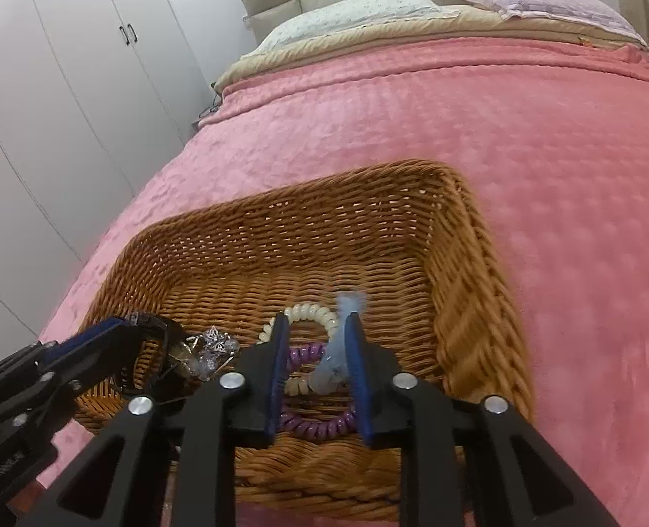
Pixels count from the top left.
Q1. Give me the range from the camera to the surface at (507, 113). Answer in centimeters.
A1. Around 33.7 centimeters.

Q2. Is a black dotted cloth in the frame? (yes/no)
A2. No.

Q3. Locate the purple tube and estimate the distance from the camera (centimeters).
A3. I can't spot any purple tube.

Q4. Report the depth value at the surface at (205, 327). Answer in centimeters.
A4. Around 21.6 centimeters.

